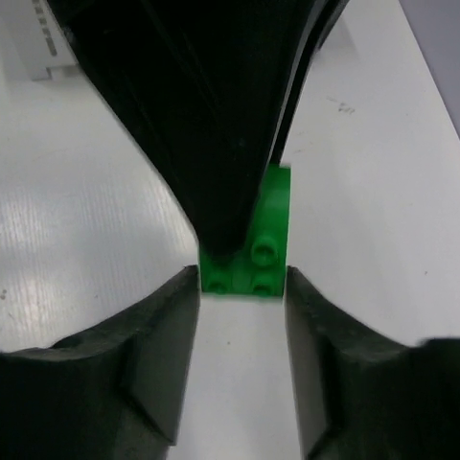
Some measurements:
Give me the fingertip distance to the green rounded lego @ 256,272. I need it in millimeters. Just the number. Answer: 13
